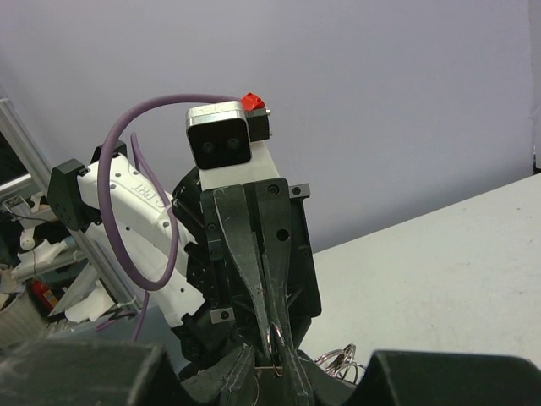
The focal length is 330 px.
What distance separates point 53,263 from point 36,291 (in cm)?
131.7

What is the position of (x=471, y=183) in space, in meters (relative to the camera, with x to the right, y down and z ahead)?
(0.487, -0.045, 0.795)

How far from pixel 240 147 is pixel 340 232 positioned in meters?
0.63

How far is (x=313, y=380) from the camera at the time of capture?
8.8 centimetres

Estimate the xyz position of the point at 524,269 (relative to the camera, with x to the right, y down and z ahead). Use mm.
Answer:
(413, 109, 532)

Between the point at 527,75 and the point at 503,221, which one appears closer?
the point at 503,221

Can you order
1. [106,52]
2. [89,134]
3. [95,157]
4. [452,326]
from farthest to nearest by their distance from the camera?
[89,134] > [106,52] > [452,326] > [95,157]

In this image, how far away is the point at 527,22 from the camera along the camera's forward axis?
658mm

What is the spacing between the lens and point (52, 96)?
0.63 m

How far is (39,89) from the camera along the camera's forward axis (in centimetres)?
62.1

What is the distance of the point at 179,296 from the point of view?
47.9 cm

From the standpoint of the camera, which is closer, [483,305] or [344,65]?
[483,305]

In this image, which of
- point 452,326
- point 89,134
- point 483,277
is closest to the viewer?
point 452,326

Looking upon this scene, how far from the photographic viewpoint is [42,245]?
1.28 m

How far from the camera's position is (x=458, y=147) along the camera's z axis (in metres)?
0.76

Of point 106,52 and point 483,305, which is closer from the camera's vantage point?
point 483,305

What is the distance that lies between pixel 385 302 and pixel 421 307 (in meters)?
0.06

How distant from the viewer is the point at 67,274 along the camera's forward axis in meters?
1.29

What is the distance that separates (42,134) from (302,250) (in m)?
0.66

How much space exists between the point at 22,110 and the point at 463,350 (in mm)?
852

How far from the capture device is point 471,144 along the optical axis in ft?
2.47

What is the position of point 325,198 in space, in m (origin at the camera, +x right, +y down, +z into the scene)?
(0.131, -0.008, 0.777)

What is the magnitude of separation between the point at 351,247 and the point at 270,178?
21.84 inches
